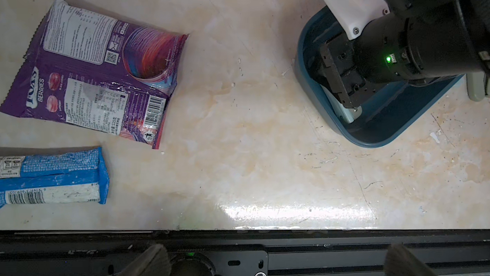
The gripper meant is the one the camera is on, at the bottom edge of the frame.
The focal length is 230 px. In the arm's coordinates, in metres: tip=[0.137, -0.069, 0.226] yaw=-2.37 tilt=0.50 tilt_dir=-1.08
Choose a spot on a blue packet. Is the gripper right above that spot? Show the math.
Blue packet: pixel (43, 177)
Spot straight below the gripper: (248, 174)
Error right in the picture ≈ -0.225 m
Error up in the picture ≈ 0.005 m
Picture right, in the arm's axes = (cos(yaw), sin(yaw)) = (cos(-2.37), sin(-2.37)) = (-0.717, -0.697)
Picture up, in the arm's axes = (-sin(yaw), cos(yaw)) = (0.697, -0.717)
Move = error right × picture right + error up × picture up = -0.225 × (-0.717, -0.697) + 0.005 × (0.697, -0.717) = (0.165, 0.153) m
Goal = tip + move = (0.137, -0.069) + (0.165, 0.153) = (0.302, 0.084) m
Length of the move = √(0.165² + 0.153²) = 0.225 m
Lined up (within 0.02 m)? 0.225 ≥ 0.02, so no
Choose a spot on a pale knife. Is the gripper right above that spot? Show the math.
Pale knife: pixel (348, 116)
Spot straight below the gripper: (248, 174)
Error right in the picture ≈ 0.128 m
Error up in the picture ≈ 0.071 m
Picture right, in the arm's axes = (cos(yaw), sin(yaw)) = (cos(-2.37), sin(-2.37)) = (-0.717, -0.697)
Picture up, in the arm's axes = (-sin(yaw), cos(yaw)) = (0.697, -0.717)
Move = error right × picture right + error up × picture up = 0.128 × (-0.717, -0.697) + 0.071 × (0.697, -0.717) = (-0.042, -0.140) m
Goal = tip + move = (0.137, -0.069) + (-0.042, -0.140) = (0.095, -0.209) m
Length of the move = √((-0.042)² + (-0.140)²) = 0.146 m
Lined up (within 0.02 m)? 0.146 ≥ 0.02, so no
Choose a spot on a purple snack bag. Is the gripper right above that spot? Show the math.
Purple snack bag: pixel (96, 73)
Spot straight below the gripper: (248, 174)
Error right in the picture ≈ -0.166 m
Error up in the picture ≈ 0.112 m
Picture right, in the arm's axes = (cos(yaw), sin(yaw)) = (cos(-2.37), sin(-2.37)) = (-0.717, -0.697)
Picture up, in the arm's axes = (-sin(yaw), cos(yaw)) = (0.697, -0.717)
Move = error right × picture right + error up × picture up = -0.166 × (-0.717, -0.697) + 0.112 × (0.697, -0.717) = (0.197, 0.035) m
Goal = tip + move = (0.137, -0.069) + (0.197, 0.035) = (0.334, -0.034) m
Length of the move = √(0.197² + 0.035²) = 0.200 m
Lined up (within 0.02 m)? 0.200 ≥ 0.02, so no
